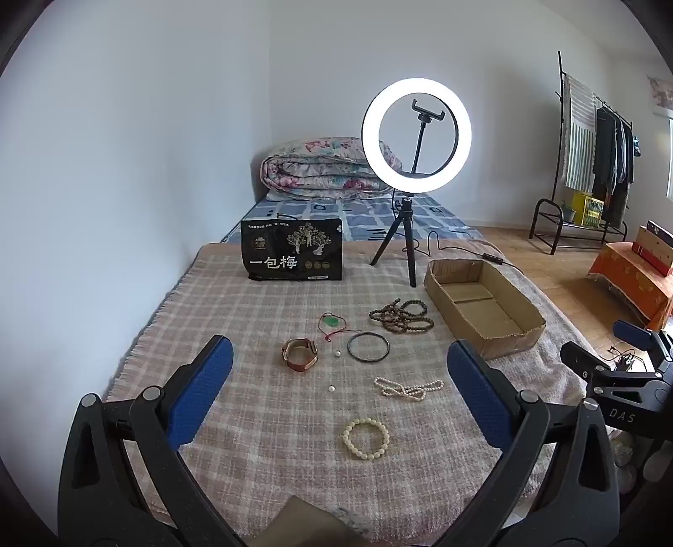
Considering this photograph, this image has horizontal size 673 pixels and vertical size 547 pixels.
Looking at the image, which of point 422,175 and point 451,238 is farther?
point 451,238

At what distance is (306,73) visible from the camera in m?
1.404

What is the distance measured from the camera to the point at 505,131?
158.3cm

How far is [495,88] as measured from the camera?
1.414 metres

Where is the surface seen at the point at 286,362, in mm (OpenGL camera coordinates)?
(-80, -153, -384)

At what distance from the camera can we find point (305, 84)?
56.83 inches

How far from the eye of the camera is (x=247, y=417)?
0.977 ft

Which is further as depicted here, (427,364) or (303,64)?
(303,64)

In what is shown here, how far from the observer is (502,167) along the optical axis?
173.0 centimetres

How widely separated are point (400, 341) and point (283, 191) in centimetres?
109.1

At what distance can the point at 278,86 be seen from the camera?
56.48 inches

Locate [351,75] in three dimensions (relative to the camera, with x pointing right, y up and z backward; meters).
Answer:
(0.099, 1.295, -1.424)

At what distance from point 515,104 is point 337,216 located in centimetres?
188.7

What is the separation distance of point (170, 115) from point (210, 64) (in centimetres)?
32.8

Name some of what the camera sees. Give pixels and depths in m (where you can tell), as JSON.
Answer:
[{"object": "dark bangle", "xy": [368, 346]}, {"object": "folded quilt", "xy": [320, 168], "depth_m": 1.283}, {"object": "cream bead bracelet", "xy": [366, 438]}, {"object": "pearl necklace", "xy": [407, 388]}, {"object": "checked blanket", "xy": [261, 320], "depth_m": 0.480}, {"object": "brown watch", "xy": [300, 354], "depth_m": 0.408}]

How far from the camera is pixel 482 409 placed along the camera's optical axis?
0.230ft

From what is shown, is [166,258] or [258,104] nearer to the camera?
[166,258]

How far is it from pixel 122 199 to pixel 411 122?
181.0 cm
